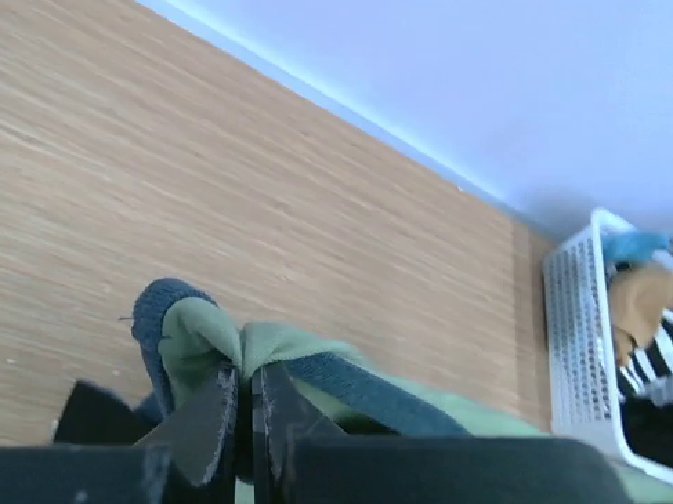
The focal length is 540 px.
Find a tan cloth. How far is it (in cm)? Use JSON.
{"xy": [640, 290], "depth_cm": 73.0}
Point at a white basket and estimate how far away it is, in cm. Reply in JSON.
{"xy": [579, 323], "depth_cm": 71.7}
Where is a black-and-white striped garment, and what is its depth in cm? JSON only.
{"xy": [670, 355], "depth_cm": 77.3}
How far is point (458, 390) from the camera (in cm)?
64.1
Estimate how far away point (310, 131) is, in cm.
63.6
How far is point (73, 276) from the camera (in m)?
0.450
